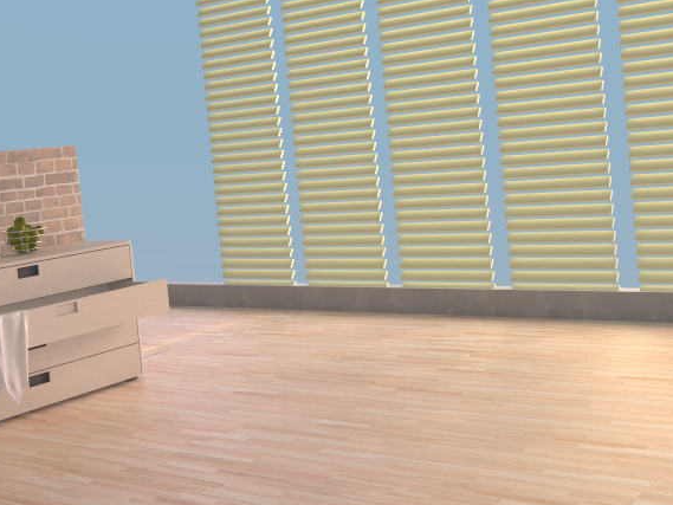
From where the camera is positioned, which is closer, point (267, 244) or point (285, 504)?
point (285, 504)

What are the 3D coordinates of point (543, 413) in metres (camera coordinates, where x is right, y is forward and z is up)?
(0.68, 3.60, -0.53)

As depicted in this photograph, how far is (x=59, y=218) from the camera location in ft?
15.7

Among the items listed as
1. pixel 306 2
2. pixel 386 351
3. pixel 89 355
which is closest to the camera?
pixel 89 355

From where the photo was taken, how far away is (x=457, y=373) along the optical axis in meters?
4.26

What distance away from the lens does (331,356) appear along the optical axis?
4.76 m

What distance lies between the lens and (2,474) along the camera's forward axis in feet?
11.0

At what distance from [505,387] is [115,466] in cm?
148

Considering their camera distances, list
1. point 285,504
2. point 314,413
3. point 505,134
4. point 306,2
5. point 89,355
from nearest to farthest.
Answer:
1. point 285,504
2. point 314,413
3. point 89,355
4. point 505,134
5. point 306,2

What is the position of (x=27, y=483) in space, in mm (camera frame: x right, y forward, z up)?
(-960, 3242, -718)

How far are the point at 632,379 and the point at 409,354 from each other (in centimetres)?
105

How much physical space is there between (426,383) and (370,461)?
0.95 meters

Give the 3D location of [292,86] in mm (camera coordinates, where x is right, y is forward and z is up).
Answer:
(-250, 5959, 947)

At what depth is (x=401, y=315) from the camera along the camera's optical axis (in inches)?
223

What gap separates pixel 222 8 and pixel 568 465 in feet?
13.0

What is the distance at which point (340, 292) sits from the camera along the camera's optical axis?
19.5ft

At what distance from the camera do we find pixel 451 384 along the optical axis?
4.08m

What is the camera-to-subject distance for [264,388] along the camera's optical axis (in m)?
4.25

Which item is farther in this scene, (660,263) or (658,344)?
(660,263)

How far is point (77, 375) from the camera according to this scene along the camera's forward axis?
4.30 m

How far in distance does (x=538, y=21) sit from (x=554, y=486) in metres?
2.84

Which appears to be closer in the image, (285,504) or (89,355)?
(285,504)

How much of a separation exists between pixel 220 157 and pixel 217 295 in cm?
85
